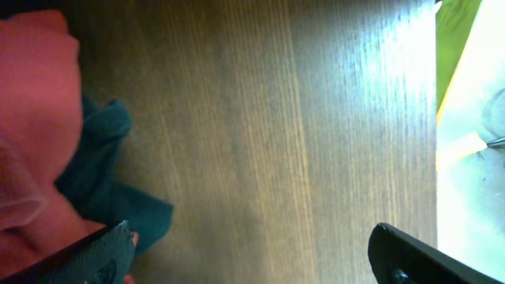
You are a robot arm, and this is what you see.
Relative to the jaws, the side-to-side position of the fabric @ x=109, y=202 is 4.0 inches left.
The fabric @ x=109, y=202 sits 7.3 inches from the camera.
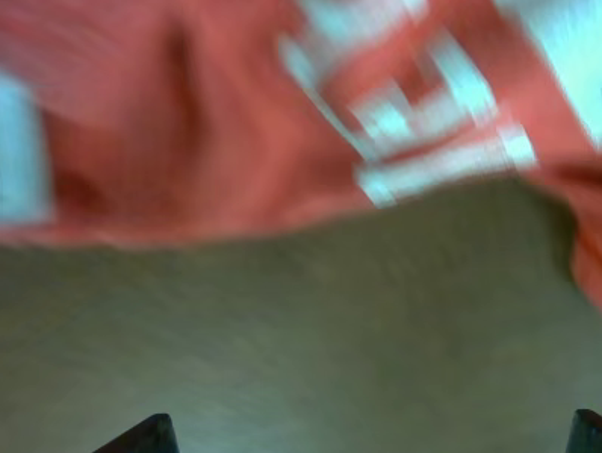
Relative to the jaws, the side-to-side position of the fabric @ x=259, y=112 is 1.2 inches left.
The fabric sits 5.2 inches from the camera.
